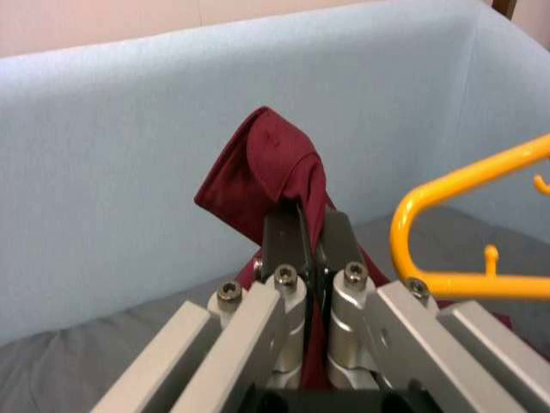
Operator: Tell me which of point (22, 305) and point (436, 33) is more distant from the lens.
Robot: point (436, 33)
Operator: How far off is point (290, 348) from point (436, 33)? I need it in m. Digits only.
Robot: 0.707
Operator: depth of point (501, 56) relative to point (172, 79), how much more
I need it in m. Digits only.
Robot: 0.112
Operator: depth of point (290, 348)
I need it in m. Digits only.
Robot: 0.088
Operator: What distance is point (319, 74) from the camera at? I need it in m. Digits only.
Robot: 0.549
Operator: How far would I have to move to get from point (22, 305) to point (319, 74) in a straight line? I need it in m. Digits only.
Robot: 0.637
